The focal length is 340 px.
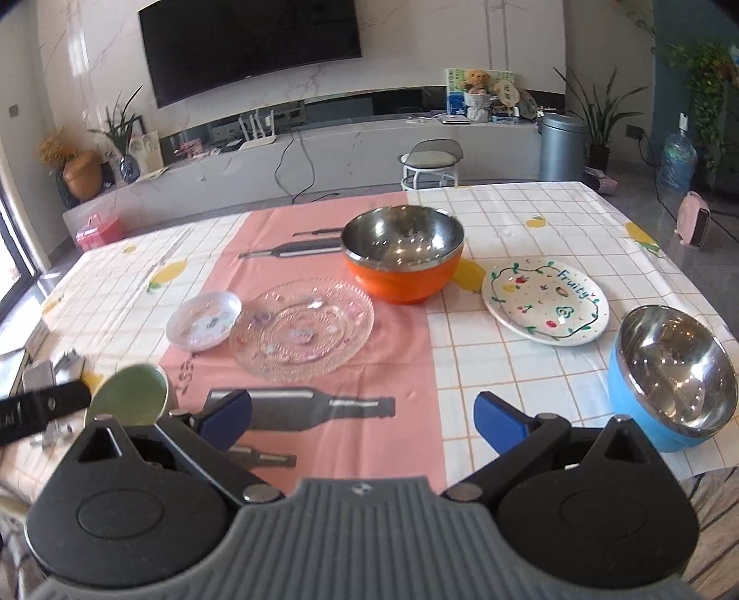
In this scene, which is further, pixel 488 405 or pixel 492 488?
pixel 488 405

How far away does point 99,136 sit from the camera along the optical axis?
1592 mm

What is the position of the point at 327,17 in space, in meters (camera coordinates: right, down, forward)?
(-0.178, -1.443, 1.239)

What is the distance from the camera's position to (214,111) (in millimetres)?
1628

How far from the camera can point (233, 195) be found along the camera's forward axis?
1735 mm

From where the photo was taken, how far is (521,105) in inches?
59.52

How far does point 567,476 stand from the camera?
5.5 cm

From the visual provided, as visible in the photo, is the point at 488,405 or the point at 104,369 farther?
the point at 104,369

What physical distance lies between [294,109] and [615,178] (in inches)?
78.16

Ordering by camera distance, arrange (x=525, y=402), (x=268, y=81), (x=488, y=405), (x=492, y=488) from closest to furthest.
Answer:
(x=492, y=488), (x=488, y=405), (x=525, y=402), (x=268, y=81)

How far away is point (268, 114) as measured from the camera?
1638mm

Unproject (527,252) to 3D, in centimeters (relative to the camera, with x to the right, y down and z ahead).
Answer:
(21.3, -7.7, 41.3)

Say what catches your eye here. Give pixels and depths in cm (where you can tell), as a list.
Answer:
- green bowl [126, 400]: 26.1 cm
- blue steel-lined bowl [672, 378]

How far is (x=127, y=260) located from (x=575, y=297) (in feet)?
2.414

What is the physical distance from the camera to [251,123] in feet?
5.430

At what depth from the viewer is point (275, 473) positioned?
9.25 inches

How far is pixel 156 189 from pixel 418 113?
5.156 ft

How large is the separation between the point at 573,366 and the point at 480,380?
9.3cm
